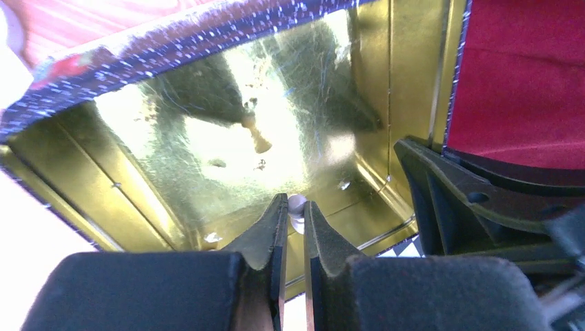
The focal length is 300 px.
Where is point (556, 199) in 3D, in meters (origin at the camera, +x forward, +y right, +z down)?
(0.108, 0.095, 0.011)

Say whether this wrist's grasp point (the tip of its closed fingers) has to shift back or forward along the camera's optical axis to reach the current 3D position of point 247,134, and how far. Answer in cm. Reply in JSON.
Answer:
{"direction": "forward", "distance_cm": 3.9}

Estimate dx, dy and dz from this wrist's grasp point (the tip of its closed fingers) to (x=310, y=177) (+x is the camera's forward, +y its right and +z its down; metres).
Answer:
(0.083, 0.010, -0.011)

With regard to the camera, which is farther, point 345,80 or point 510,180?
point 345,80

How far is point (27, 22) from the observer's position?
23.7 centimetres

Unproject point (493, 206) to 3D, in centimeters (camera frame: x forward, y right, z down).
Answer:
(12.1, 8.0, 1.6)

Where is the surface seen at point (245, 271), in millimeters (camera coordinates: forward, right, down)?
(38, -7, 13)

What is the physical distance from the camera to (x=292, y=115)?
190 mm

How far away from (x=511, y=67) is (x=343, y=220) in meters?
0.174

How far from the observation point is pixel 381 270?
0.033 meters

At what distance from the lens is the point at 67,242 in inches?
10.35

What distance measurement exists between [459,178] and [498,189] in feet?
0.063

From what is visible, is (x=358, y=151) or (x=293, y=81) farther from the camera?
(x=358, y=151)

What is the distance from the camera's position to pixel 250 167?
205 millimetres

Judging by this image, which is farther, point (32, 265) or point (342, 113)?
point (32, 265)

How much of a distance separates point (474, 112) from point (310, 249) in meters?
0.253

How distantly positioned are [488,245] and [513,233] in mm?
17

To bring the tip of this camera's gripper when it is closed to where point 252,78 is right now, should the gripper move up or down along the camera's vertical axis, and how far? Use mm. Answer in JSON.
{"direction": "up", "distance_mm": 68}

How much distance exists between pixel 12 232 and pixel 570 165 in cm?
43.8

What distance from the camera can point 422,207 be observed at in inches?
7.46

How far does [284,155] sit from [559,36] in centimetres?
19.7

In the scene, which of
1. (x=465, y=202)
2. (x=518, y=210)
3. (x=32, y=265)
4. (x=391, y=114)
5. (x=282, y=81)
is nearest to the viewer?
(x=518, y=210)

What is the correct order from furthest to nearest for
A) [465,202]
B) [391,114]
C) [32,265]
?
[32,265]
[391,114]
[465,202]

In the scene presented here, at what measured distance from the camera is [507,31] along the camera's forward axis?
0.219 meters

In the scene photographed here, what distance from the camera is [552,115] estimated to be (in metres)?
0.213

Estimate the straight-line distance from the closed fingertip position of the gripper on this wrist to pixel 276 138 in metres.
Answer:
0.063

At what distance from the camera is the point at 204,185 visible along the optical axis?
0.659ft
